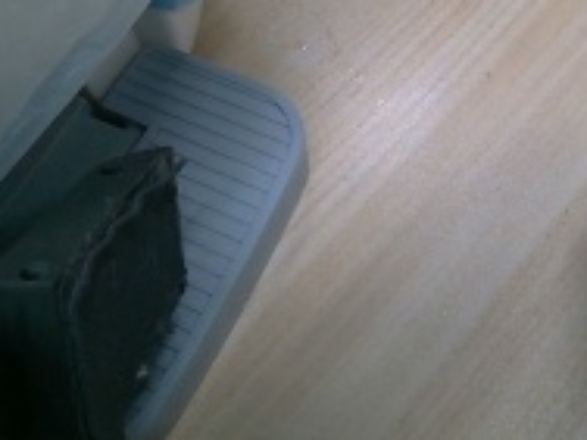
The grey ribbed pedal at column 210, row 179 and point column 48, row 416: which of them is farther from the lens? The grey ribbed pedal at column 210, row 179
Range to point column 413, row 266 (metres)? 0.118m
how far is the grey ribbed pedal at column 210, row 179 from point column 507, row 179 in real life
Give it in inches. 2.1in
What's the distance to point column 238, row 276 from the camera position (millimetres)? 118mm
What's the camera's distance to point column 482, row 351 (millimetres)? 110mm
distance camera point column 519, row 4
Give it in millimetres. 136mm
